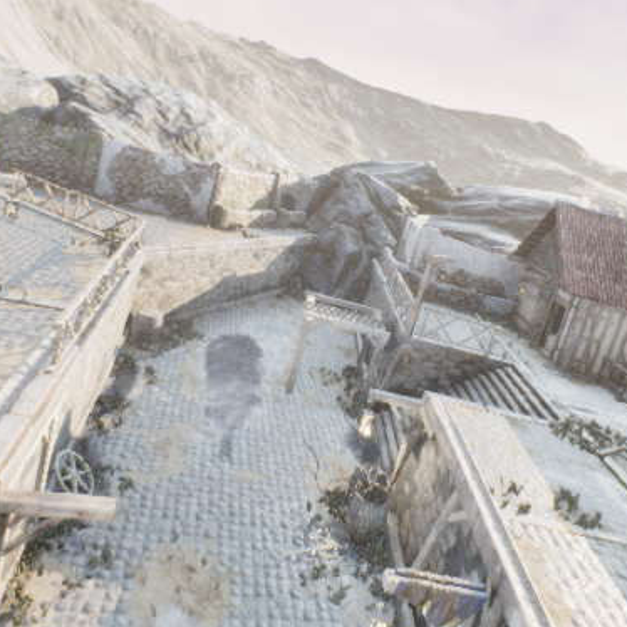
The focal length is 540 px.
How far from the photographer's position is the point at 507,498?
10657mm

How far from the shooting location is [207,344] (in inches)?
878

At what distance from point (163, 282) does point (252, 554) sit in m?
12.4

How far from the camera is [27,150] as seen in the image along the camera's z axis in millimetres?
26268

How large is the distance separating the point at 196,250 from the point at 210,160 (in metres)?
13.4

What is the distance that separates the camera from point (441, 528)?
1136cm

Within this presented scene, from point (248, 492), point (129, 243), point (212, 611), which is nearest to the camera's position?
point (212, 611)

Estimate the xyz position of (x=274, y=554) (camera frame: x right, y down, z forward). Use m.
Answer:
(-0.80, 5.20, 12.59)

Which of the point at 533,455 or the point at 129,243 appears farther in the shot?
the point at 129,243

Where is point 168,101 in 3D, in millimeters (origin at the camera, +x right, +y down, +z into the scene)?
(-10038, -14961, 37020)

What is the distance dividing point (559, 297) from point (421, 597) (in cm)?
1561

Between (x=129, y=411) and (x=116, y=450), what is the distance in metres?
1.93

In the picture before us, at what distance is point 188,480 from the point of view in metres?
14.2

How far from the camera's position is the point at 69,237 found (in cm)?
1971

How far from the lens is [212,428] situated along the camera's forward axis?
1668 cm

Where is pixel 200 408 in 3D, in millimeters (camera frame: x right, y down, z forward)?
(-3457, 2848, 17585)

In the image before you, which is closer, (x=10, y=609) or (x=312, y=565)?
(x=10, y=609)

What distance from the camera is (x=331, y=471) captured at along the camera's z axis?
16.1 m

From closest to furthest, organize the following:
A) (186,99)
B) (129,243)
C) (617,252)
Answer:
(129,243) → (617,252) → (186,99)

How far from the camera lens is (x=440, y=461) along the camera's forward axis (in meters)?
12.8

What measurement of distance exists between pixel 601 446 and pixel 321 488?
24.2 feet

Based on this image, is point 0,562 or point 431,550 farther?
point 431,550

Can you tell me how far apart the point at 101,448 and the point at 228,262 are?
41.3 ft
